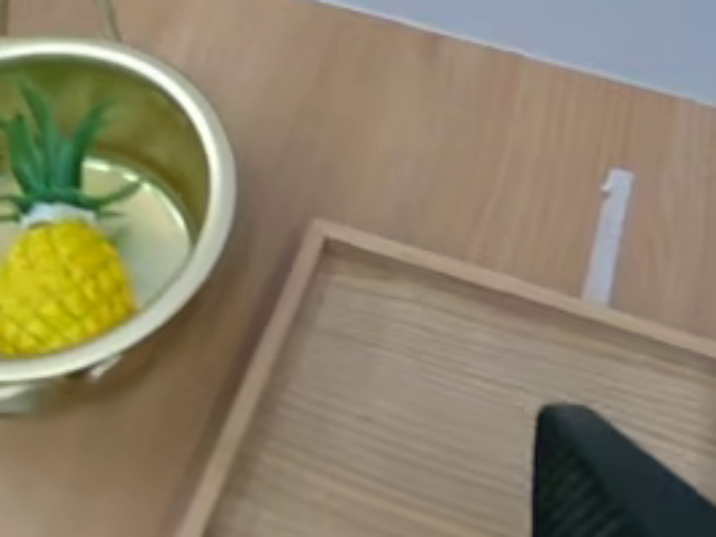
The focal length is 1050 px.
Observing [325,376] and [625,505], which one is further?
[325,376]

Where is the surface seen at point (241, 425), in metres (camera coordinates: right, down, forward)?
(-0.045, 0.060, 0.417)

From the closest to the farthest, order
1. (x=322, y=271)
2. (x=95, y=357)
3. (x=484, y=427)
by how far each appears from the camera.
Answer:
1. (x=95, y=357)
2. (x=484, y=427)
3. (x=322, y=271)

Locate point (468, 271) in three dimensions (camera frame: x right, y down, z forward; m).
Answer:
(0.048, 0.001, 0.457)

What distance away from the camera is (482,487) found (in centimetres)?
42.5

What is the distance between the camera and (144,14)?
55.3 centimetres

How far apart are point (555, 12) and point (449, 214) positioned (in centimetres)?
11.9

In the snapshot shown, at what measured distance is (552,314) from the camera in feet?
1.489

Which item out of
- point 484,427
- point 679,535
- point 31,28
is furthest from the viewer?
point 31,28

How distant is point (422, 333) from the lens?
0.458 m

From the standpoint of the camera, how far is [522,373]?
0.450m

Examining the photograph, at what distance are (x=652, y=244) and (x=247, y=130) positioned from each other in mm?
203

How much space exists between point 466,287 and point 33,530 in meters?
0.201

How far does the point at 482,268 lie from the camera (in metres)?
0.457

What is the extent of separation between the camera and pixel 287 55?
544 millimetres

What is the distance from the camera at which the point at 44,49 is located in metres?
0.444

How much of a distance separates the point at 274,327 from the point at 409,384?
6.1 centimetres

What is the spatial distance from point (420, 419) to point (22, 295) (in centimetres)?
16.6

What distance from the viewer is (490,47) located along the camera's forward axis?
0.553m

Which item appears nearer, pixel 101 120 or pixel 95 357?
pixel 95 357

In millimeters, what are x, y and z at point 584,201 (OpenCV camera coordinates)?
(110, -33, 506)

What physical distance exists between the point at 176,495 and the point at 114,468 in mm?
28

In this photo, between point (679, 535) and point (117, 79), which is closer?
point (679, 535)
